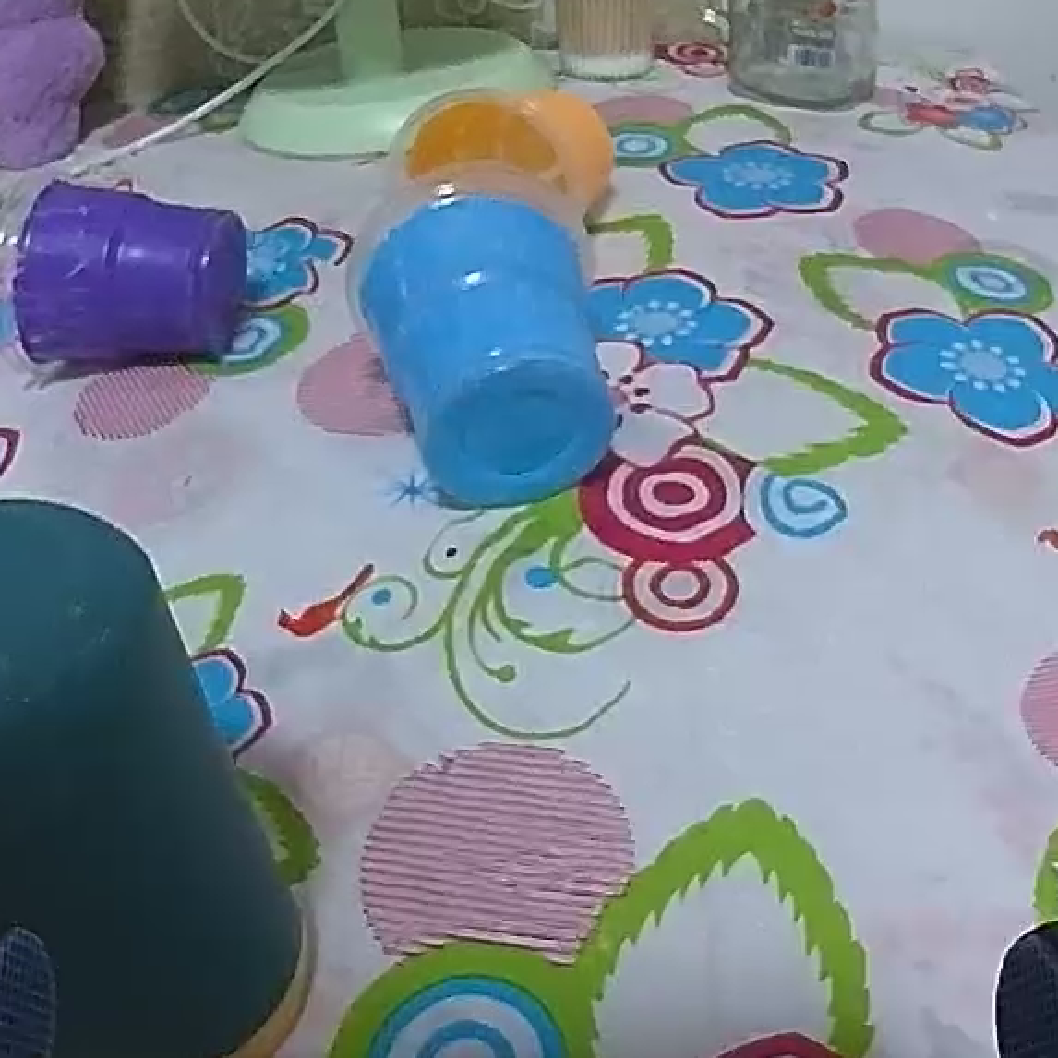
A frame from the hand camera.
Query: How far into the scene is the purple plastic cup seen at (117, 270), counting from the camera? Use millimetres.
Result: 369 millimetres
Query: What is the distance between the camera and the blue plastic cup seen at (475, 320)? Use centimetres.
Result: 29.9 centimetres
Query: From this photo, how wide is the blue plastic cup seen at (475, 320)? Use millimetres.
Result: 60 millimetres
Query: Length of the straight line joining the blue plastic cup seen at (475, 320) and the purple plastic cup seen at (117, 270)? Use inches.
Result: 6.0 inches
